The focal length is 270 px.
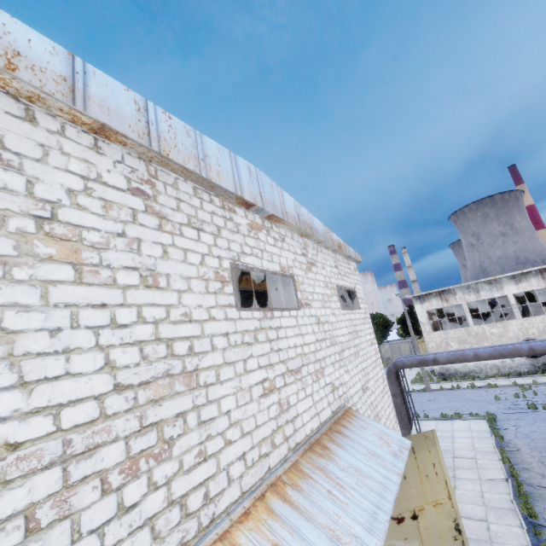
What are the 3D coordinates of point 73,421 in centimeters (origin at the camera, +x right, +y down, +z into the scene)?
(-205, 153, 281)

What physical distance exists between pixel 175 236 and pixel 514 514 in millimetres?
15311

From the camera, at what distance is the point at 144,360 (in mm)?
3609

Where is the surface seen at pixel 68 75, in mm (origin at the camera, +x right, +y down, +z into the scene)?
(-2637, -2549, 3523)

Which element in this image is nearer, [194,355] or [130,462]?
[130,462]

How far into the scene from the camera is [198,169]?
523cm

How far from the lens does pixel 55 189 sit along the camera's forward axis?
3291mm

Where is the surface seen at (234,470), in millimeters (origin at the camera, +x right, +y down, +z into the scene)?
(-613, 3117, 4309)

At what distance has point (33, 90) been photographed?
3.20 m

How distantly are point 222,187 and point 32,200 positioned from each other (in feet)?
10.9

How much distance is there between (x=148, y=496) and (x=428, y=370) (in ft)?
139

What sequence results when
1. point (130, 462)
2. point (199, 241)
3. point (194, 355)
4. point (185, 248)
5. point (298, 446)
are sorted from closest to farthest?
1. point (130, 462)
2. point (194, 355)
3. point (185, 248)
4. point (199, 241)
5. point (298, 446)

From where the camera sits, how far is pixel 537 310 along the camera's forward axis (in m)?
40.5

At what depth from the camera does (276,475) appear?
4.96m

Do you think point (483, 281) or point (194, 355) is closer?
point (194, 355)

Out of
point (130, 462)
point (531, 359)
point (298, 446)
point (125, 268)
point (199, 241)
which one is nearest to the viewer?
point (130, 462)

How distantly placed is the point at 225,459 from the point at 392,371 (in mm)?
14394

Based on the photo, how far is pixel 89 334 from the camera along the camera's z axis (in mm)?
3150

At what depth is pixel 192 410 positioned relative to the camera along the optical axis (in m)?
3.99

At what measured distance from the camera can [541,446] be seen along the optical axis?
14203 mm

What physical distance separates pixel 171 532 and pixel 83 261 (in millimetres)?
3449

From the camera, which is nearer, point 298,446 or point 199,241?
point 199,241

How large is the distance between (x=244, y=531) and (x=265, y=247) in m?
5.42
